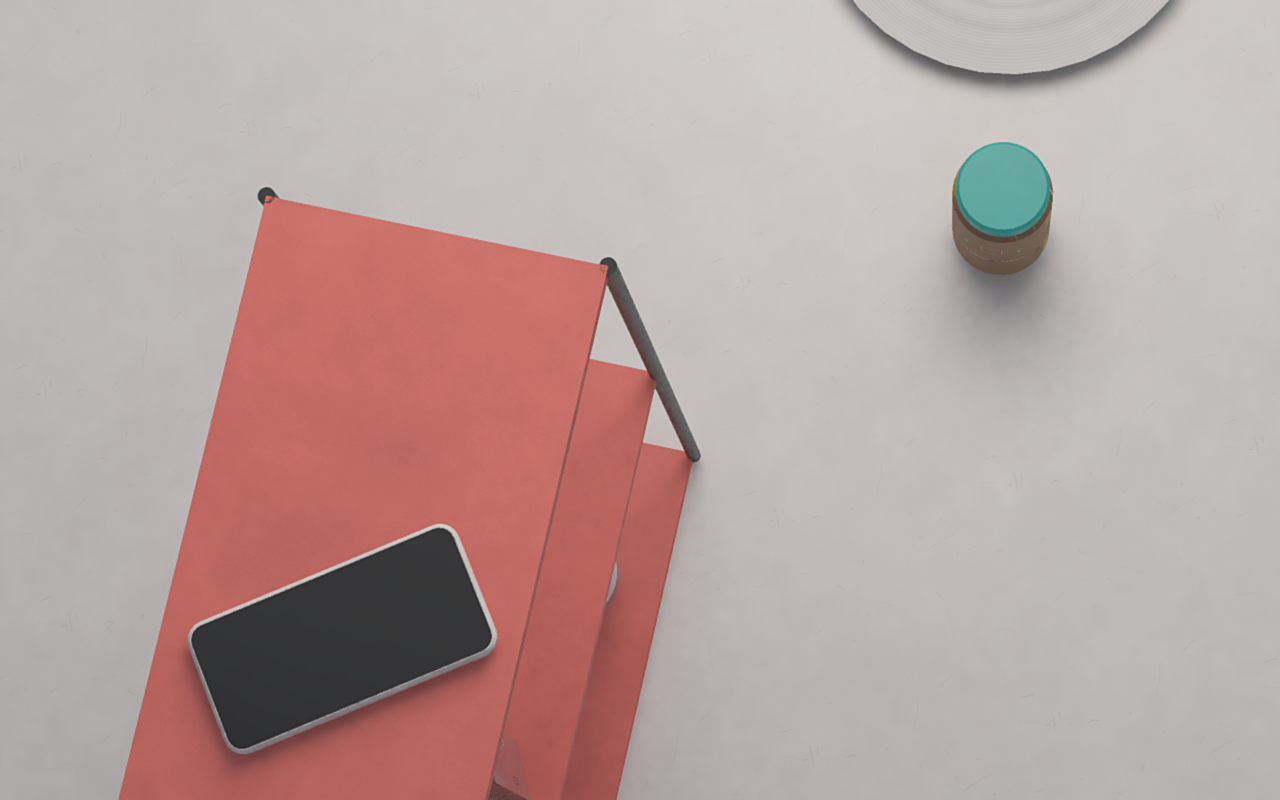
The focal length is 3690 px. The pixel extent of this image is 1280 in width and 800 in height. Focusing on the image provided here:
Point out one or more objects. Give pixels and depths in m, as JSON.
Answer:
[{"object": "phone", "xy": [342, 639], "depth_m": 1.802}]

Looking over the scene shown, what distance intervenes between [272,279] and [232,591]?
158 millimetres

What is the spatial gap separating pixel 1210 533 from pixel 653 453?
36.7 centimetres

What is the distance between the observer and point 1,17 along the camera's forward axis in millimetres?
2526

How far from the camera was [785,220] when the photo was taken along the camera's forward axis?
2456 millimetres

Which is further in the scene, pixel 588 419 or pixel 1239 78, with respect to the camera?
pixel 1239 78

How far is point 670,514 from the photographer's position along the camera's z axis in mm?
2418

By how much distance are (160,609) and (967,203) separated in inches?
23.64

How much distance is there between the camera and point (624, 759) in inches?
94.42

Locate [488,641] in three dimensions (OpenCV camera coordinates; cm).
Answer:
(-7.4, 11.8, 179.6)

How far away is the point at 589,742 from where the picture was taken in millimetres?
2397

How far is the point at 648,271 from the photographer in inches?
96.79

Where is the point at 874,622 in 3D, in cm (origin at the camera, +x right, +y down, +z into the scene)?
(15.3, 14.5, 240.6)

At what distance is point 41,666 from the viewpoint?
8.031 feet

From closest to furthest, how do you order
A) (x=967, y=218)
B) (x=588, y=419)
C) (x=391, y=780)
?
1. (x=391, y=780)
2. (x=588, y=419)
3. (x=967, y=218)

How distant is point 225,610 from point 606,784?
620mm

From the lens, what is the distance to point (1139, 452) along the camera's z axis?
94.90 inches

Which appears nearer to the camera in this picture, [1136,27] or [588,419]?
[588,419]
